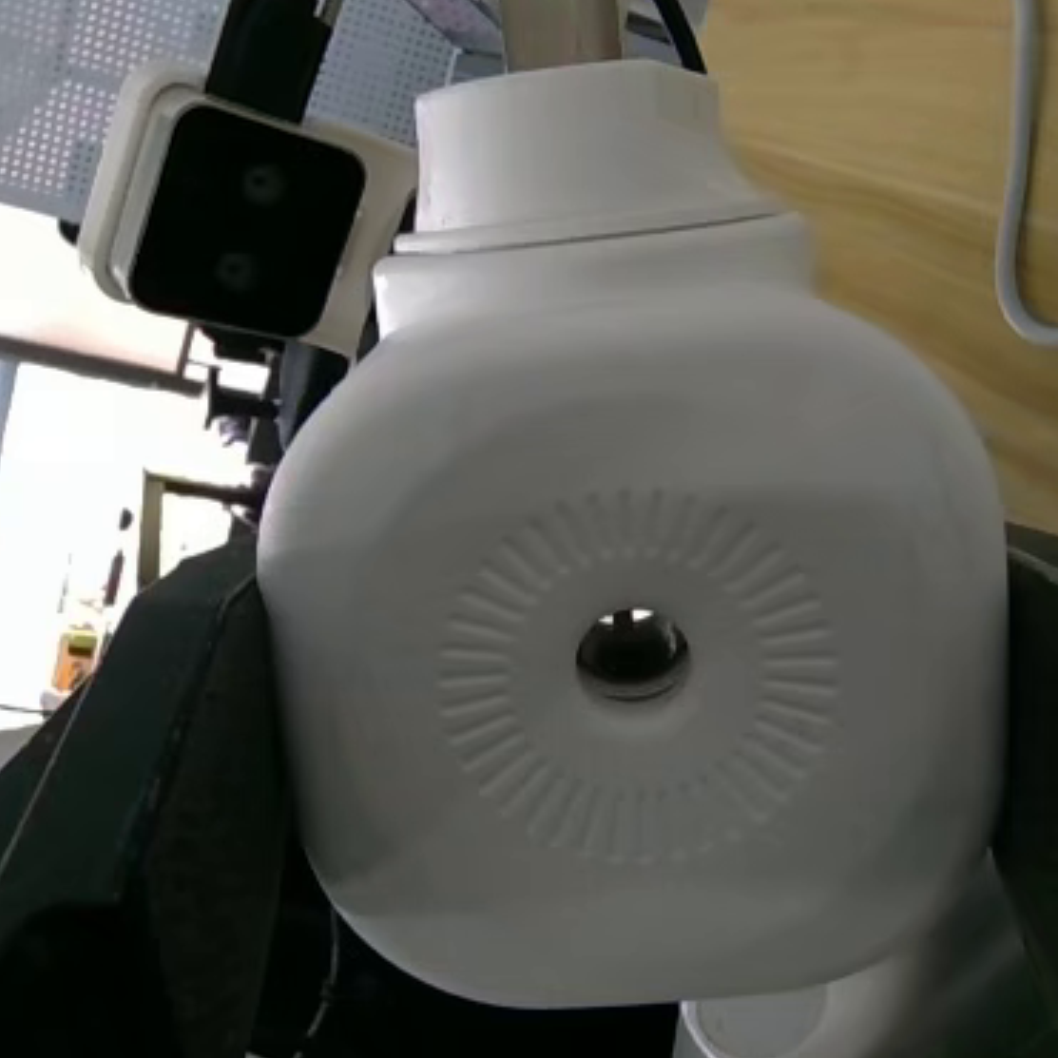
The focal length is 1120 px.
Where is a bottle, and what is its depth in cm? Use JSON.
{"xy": [634, 548], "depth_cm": 8.1}
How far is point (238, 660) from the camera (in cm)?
8.0
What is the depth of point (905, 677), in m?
0.082
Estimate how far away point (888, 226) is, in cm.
47.8
